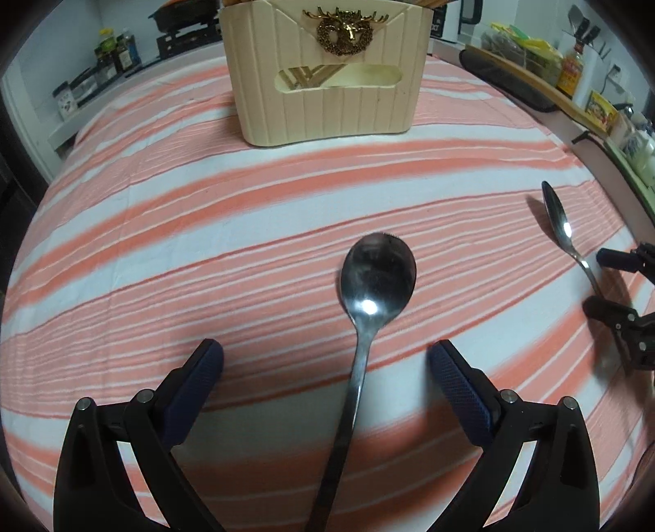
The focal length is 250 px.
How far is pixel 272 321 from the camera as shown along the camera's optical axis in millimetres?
119

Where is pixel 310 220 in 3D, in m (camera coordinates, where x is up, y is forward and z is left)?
(0.030, 0.148, 0.008)

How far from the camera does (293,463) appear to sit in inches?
3.38

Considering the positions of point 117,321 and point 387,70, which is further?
point 387,70

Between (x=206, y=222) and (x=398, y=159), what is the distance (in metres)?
0.149

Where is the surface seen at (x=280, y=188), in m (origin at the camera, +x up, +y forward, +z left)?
(0.055, 0.162, 0.030)

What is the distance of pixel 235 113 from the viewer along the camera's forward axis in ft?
0.751

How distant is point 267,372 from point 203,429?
45 millimetres

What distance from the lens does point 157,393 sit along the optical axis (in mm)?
65

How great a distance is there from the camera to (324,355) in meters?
0.111

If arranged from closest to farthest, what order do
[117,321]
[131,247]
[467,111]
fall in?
[117,321]
[131,247]
[467,111]

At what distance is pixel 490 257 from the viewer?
0.136 m

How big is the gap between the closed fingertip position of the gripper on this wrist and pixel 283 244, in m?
0.056

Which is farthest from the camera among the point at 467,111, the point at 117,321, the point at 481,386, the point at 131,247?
the point at 467,111

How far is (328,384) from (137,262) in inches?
5.57

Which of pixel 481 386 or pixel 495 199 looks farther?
pixel 495 199

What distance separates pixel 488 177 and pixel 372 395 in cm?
19.5

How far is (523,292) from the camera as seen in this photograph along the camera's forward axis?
123 millimetres

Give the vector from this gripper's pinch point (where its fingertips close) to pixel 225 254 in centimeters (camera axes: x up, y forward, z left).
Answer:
(4.4, 0.7, 5.7)

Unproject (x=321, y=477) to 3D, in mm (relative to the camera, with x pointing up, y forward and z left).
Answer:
(-90, 82, 2)

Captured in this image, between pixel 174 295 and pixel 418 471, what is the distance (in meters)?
0.154

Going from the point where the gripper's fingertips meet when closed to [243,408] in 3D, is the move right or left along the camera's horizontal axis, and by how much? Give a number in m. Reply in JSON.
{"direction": "left", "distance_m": 0.036}

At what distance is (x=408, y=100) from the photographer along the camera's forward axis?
6.82 inches

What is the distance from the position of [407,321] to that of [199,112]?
12.22 inches

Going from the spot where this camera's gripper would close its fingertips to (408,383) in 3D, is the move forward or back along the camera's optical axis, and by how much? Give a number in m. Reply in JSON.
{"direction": "back", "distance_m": 0.027}

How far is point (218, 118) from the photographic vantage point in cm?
22.3

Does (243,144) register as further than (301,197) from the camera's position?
Yes
